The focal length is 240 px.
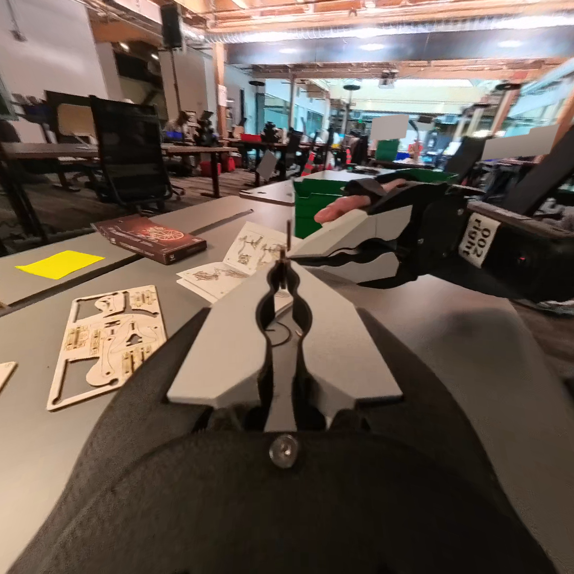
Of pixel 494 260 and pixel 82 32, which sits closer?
pixel 494 260

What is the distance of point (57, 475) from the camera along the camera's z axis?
15.5 centimetres

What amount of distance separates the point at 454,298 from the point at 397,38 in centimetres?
661.2

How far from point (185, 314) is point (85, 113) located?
2.610 metres

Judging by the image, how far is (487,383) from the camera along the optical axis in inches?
9.50

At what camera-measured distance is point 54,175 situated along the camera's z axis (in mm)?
3967

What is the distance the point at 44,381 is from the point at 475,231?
0.389 meters

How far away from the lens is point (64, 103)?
1.786 metres

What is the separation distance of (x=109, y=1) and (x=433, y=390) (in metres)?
7.105

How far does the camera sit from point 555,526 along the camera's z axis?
5.93 inches

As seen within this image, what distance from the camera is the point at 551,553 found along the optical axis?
0.141 meters

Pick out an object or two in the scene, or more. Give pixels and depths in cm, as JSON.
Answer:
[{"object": "punched-out wooden sheet", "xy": [108, 344], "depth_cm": 24.5}, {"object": "open instruction booklet", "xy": [236, 264], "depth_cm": 41.3}]

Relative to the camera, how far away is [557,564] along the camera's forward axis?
137 mm

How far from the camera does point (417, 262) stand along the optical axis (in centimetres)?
21.3

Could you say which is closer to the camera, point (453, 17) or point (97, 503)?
point (97, 503)

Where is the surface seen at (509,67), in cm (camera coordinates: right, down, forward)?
(445.0, -438.4, 480.8)

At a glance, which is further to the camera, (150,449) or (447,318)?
(447,318)

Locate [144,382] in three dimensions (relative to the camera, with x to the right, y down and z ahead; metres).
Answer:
(-0.040, 0.027, 0.068)
